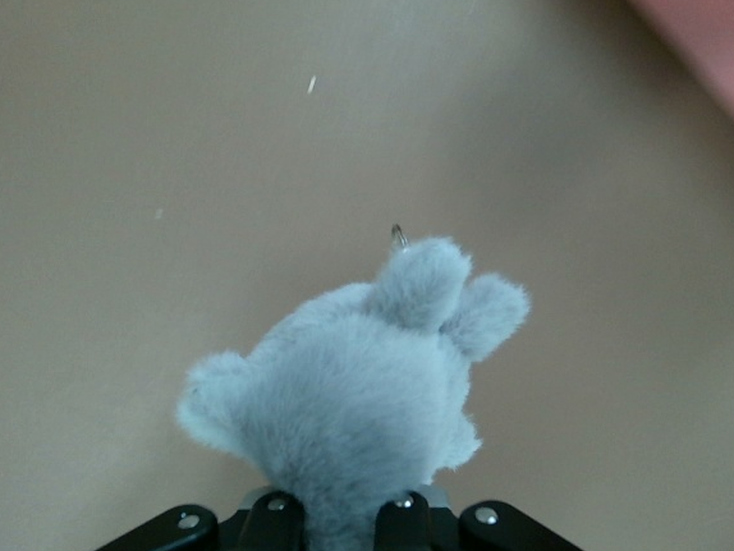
Measured from the camera, the farther of the spot at [560, 467] and the grey plush toy at pixel [351, 388] is the spot at [560, 467].
Seen from the camera, the spot at [593, 472] lies at a depth of 372 mm.
The depth of the spot at [35, 402] is 356 mm.
Depth comparison of the spot at [191, 390] and the spot at [733, 253]: the farther is the spot at [733, 253].
Measured point to point, the grey plush toy at pixel [351, 388] and the spot at [733, 253] are 344 mm apart.
